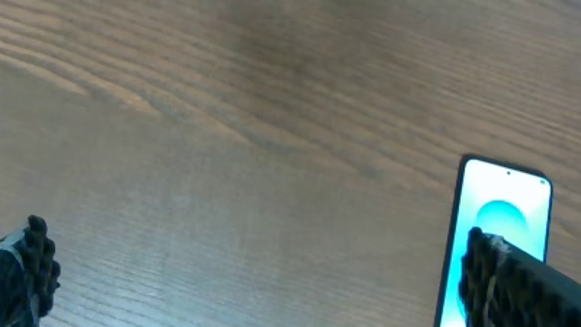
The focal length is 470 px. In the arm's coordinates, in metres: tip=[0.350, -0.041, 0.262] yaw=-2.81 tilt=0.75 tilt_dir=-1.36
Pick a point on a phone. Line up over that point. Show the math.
Phone: pixel (501, 204)
Spot straight below the gripper: (221, 241)
Gap right in the picture ≈ 0.219 m
Gap up in the picture ≈ 0.028 m
Picture right, in the arm's axes = (cos(yaw), sin(yaw)) = (cos(-2.81), sin(-2.81)) = (-0.946, -0.326)
Picture up, in the arm's axes = (-sin(yaw), cos(yaw)) = (0.326, -0.946)
Move = gap right * picture right + gap up * picture up = 0.219 * (-0.946, -0.326) + 0.028 * (0.326, -0.946) = (-0.198, -0.098) m
Target = tip + move = (0.350, -0.041) + (-0.198, -0.098) = (0.152, -0.139) m
Length of the move = sqrt((-0.198)^2 + (-0.098)^2) = 0.221 m
Already lined up (within 0.02 m)? 0.221 >= 0.02, so no
